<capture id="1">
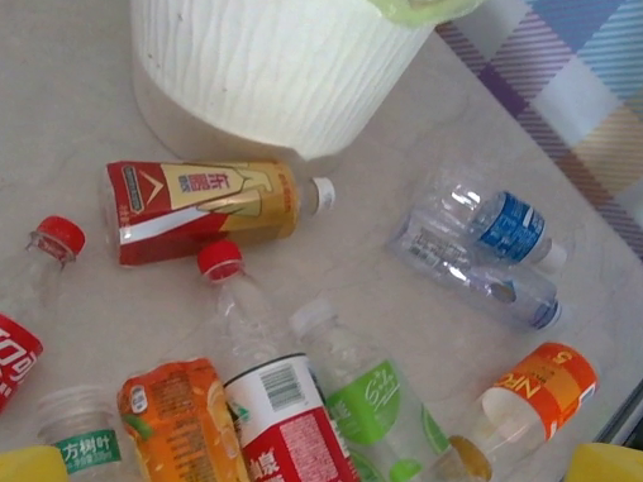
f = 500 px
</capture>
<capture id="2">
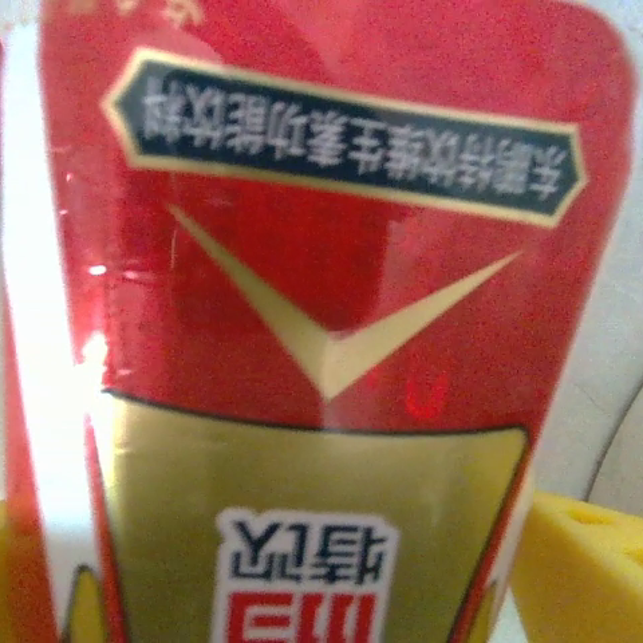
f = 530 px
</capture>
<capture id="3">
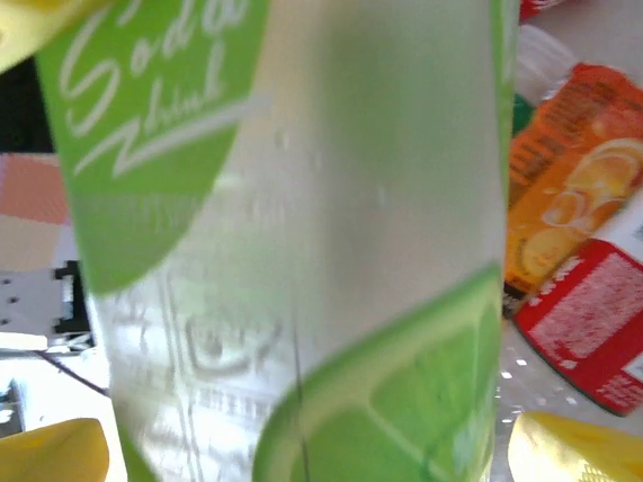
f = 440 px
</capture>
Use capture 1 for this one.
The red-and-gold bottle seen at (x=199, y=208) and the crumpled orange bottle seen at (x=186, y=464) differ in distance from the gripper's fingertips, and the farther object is the red-and-gold bottle.
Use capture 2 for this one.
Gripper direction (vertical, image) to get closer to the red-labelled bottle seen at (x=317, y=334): up.
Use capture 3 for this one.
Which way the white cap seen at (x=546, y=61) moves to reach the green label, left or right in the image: left.
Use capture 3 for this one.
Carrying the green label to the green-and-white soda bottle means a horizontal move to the right in the frame.
